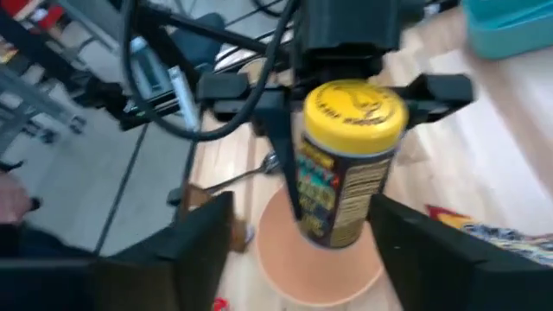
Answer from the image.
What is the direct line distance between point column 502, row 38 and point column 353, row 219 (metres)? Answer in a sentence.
The distance of point column 502, row 38 from point column 353, row 219 is about 0.368 m.
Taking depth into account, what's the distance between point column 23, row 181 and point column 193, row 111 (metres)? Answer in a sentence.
Point column 23, row 181 and point column 193, row 111 sit about 3.347 m from each other.
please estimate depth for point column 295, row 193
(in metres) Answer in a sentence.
The distance between the camera and point column 295, row 193 comes out to 0.181 m.
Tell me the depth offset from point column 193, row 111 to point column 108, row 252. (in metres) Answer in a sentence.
The offset in depth of point column 108, row 252 relative to point column 193, row 111 is 1.155 m.
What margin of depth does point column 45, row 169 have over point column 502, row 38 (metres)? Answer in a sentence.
The depth gap between point column 502, row 38 and the farther point column 45, row 169 is 2.463 m.
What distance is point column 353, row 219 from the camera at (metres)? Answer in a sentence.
The camera is separated from point column 353, row 219 by 0.167 m.
